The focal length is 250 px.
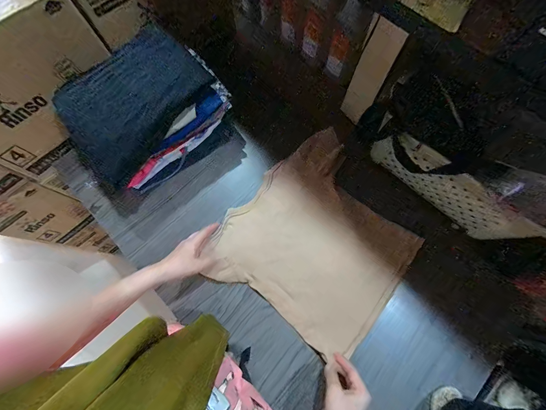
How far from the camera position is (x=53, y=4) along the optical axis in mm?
508

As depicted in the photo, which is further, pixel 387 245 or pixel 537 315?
pixel 537 315

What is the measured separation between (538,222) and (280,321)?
2.337 feet

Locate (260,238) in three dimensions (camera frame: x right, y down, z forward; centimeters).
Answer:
(-2.9, 8.0, 60.3)

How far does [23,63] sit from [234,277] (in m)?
0.650

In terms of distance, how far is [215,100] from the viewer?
22.90 inches

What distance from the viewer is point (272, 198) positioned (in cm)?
63.6

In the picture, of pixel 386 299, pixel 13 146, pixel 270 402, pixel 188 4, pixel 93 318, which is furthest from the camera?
pixel 188 4

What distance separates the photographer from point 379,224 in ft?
1.993

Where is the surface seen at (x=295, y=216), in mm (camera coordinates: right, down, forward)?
(54, 28, 616)

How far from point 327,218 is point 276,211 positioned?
12.5 centimetres

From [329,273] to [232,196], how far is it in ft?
1.017

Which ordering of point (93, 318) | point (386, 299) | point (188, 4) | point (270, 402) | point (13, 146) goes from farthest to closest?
point (188, 4)
point (13, 146)
point (386, 299)
point (270, 402)
point (93, 318)

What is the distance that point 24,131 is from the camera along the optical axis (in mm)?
624

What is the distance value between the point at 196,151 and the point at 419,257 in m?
0.836

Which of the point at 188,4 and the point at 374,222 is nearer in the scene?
the point at 374,222

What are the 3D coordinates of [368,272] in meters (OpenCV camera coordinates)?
(0.221, 0.154, 0.577)

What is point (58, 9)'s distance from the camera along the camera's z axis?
51.8 cm

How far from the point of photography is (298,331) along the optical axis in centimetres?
54.8

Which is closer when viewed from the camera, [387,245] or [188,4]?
[387,245]

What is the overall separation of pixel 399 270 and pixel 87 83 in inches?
34.65

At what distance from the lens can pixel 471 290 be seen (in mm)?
794

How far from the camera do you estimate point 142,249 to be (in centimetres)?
61.4
